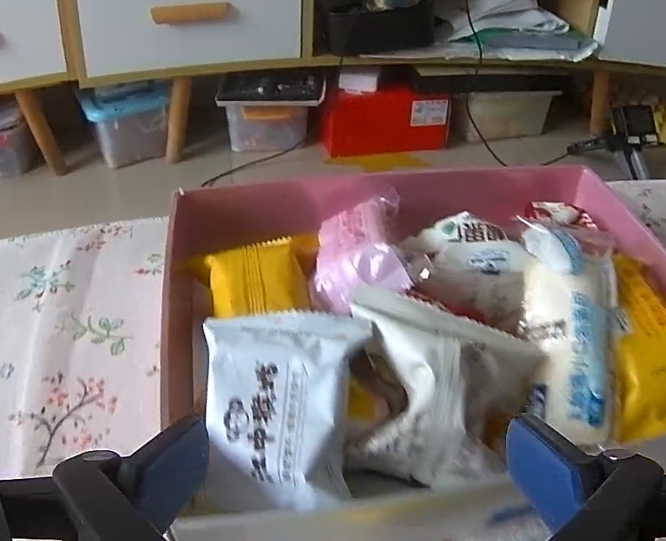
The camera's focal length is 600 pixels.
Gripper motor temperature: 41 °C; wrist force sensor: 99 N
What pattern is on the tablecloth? Flowers and leafy branches
how far away is the spot at pixel (453, 438) from the camera in this shot
Answer in cm. 19.6
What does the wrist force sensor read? The wrist force sensor reads 99 N.
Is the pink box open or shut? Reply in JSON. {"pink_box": "open"}
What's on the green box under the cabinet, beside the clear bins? The box under the cabinet beside the clear bins is red, not green, and it has a white label on it.
